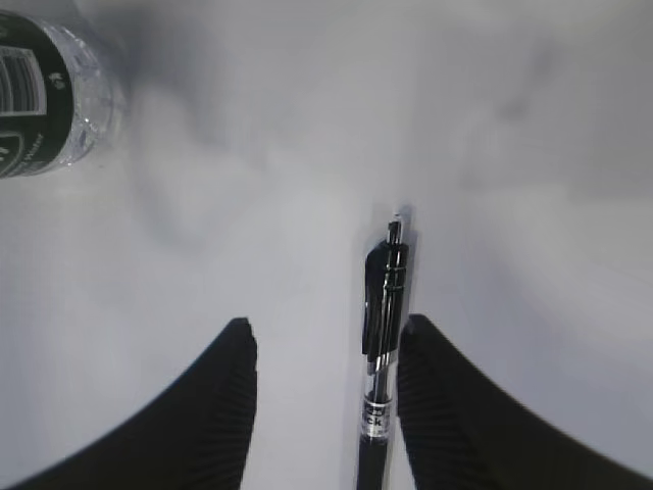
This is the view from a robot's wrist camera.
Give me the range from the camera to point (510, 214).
186 millimeters

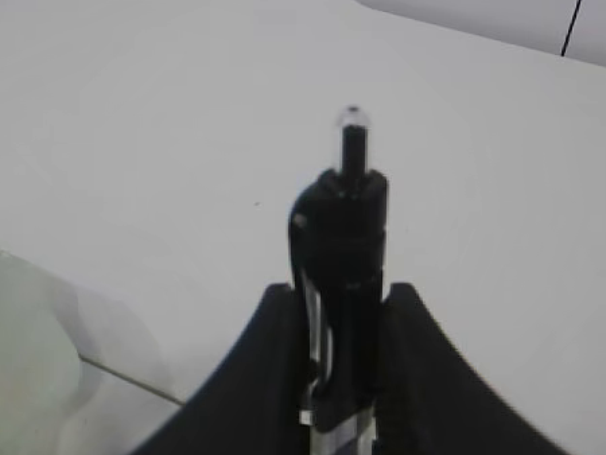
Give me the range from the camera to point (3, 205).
509 millimeters

